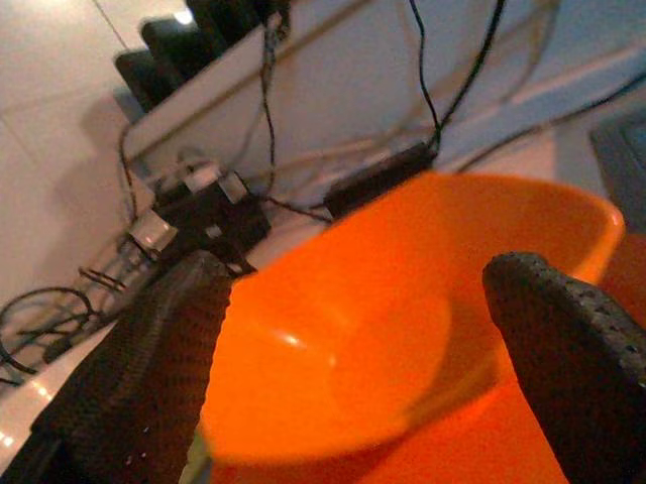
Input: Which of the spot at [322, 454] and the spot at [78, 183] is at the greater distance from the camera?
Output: the spot at [78, 183]
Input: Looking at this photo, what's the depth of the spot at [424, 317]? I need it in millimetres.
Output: 236 millimeters
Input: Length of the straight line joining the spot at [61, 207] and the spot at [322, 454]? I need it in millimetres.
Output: 657 millimeters
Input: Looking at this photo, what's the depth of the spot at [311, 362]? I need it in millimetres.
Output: 244 millimeters
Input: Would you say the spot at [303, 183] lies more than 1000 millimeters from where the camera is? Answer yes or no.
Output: no
